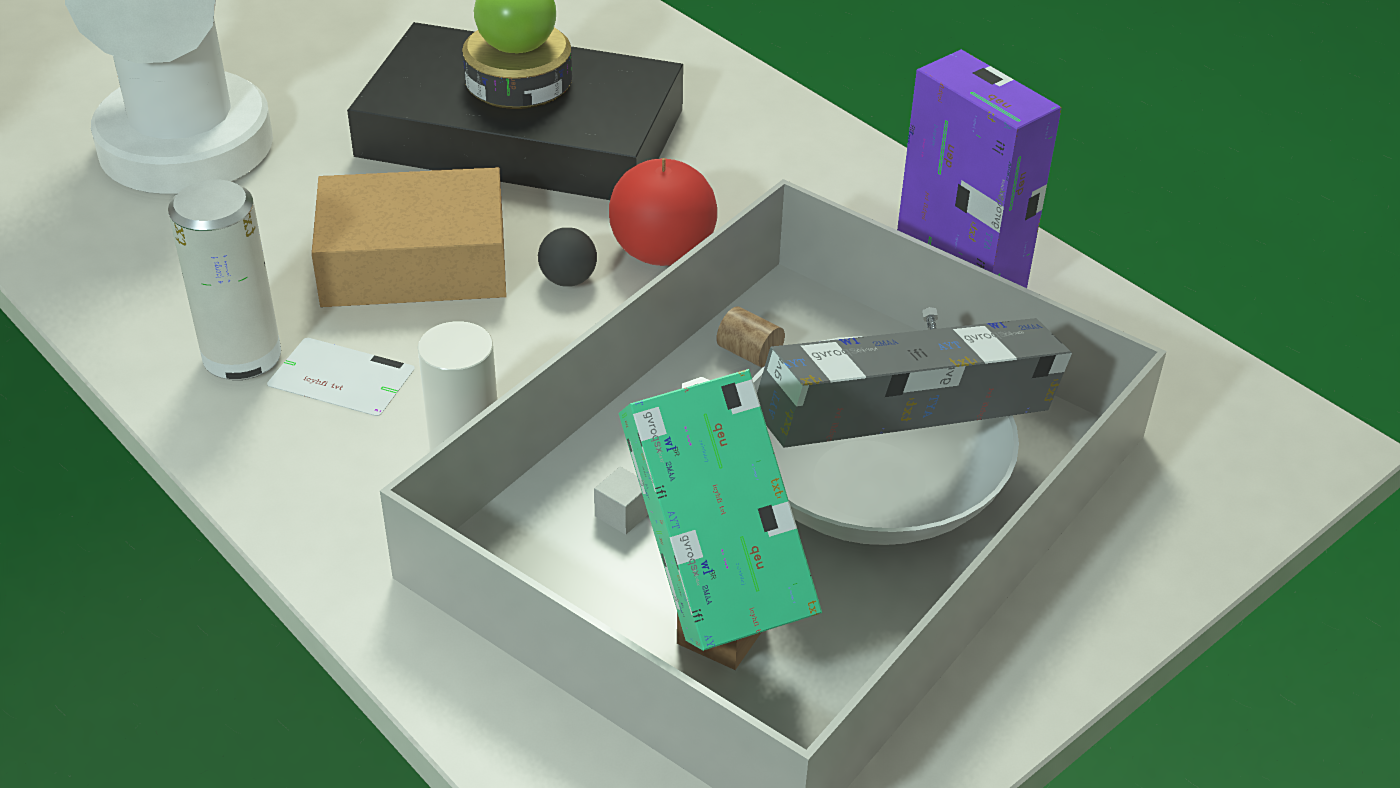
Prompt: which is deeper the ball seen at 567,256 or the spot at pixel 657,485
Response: The ball seen at 567,256

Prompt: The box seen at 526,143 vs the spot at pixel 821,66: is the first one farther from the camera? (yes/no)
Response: No

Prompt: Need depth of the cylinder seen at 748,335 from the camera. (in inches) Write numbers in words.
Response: Forty-six inches

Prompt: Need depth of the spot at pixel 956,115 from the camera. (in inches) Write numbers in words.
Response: Forty-five inches

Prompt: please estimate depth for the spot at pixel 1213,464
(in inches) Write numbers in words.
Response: Forty-four inches

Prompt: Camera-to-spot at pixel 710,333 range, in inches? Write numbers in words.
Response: Forty-seven inches

